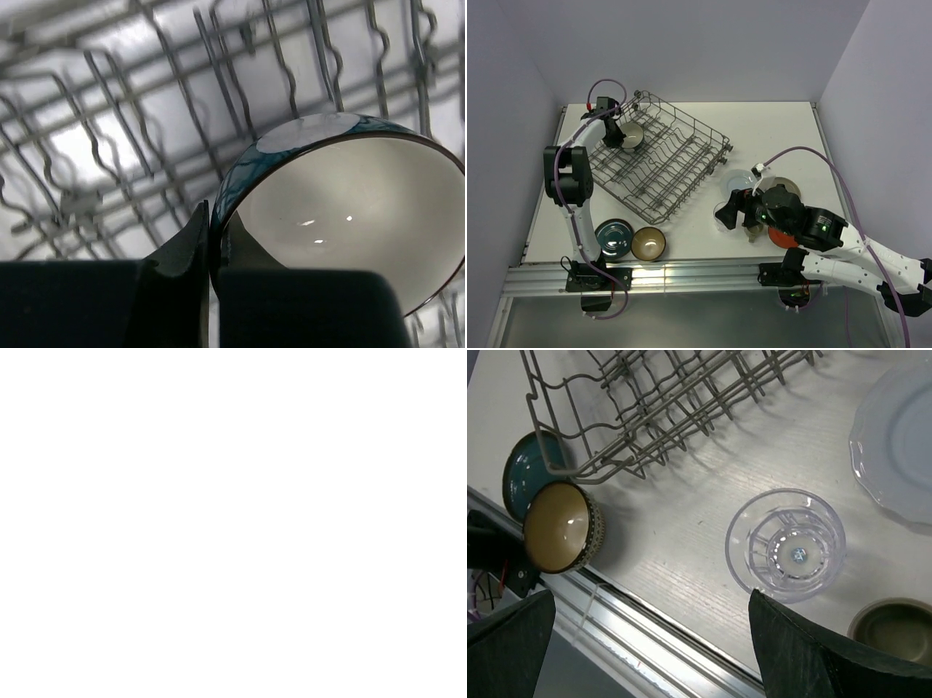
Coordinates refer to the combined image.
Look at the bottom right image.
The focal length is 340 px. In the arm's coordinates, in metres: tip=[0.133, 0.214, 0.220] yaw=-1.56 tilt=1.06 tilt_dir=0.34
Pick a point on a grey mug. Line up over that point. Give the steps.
Grey mug: at (898, 628)
Spot straight below the gripper: (770, 593)
Offset right in the picture ≈ 0.102 m
Offset up in the picture ≈ -0.027 m
Picture right, in the arm's axes = (cos(yaw), sin(yaw)) = (cos(-1.56), sin(-1.56)) = (0.011, -1.000)
Picture up, in the arm's axes = (-sin(yaw), cos(yaw)) = (1.000, 0.011)
Move = offset right × picture right + offset up × picture up = 0.102 × (0.011, -1.000) + (-0.027) × (1.000, 0.011) = (-0.026, -0.102) m
Goal = tip + move = (0.133, 0.214) + (-0.026, -0.102) = (0.107, 0.112) m
Length of the move = √((-0.026)² + (-0.102)²) = 0.105 m
Lined up to begin with (within 0.02 m)? 0.105 ≥ 0.02, so no
